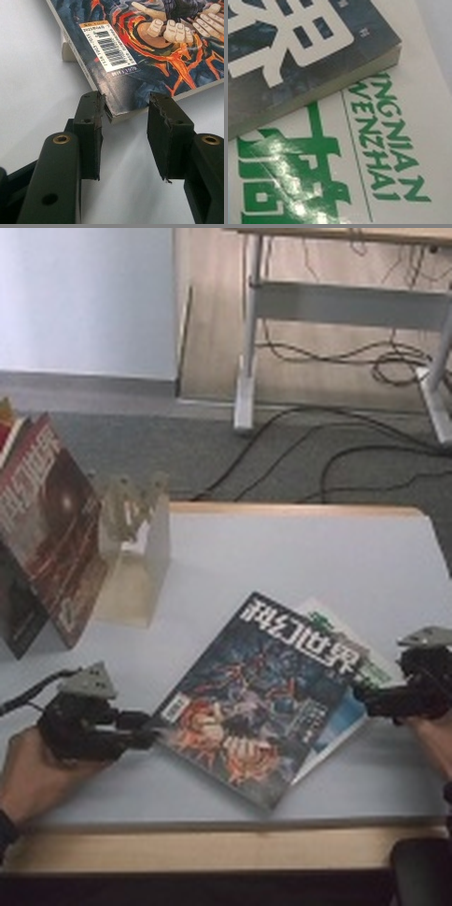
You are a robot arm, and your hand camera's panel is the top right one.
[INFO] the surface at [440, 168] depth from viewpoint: 4.4 in
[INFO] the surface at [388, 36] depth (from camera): 4.8 in
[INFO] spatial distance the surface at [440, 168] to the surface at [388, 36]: 1.7 in
